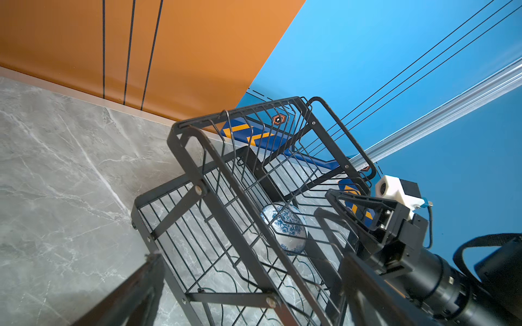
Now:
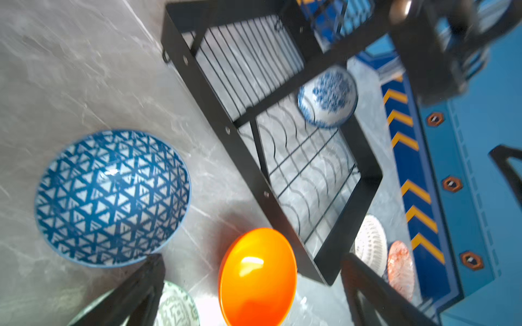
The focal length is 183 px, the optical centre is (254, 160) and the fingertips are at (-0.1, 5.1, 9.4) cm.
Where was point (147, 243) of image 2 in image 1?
out of view
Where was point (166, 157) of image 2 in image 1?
out of view
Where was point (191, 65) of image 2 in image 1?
[152, 243]
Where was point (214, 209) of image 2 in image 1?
out of view
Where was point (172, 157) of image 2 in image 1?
out of view
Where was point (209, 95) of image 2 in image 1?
[167, 270]
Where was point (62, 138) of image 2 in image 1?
out of view
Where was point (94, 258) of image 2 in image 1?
out of view
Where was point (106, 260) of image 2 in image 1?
out of view
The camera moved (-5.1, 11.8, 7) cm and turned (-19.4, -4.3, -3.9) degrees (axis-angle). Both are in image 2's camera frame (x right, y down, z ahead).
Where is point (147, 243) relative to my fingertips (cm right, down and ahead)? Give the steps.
Match in image 1: out of view, so can't triangulate
Depth: about 18.7 cm
Right of the camera: about -10.9 cm
Down from the camera: about 7.9 cm
From the fingertips = (right, down, depth) - fingertips = (-10.9, 7.9, 18.7) - (-0.1, 5.1, 9.4) = (-10.8, 2.8, 9.3) cm
If I closed now, would that point be between the fingertips? no
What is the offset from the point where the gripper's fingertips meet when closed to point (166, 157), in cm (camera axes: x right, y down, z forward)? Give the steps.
Match in image 1: out of view, so can't triangulate
Depth: about 20.9 cm
Right of the camera = (x - centre x) * depth / focal length = (166 - 254) * 20.9 / 183 = -10.1 cm
Down from the camera = (y - centre y) * depth / focal length = (157 - 160) * 20.9 / 183 = -0.3 cm
From the fingertips = (right, down, depth) - fingertips = (-10.1, -0.3, 20.9) - (-0.1, 5.1, 9.4) = (-10.0, -5.4, 11.5) cm
If I closed now, would that point be between the fingertips? no
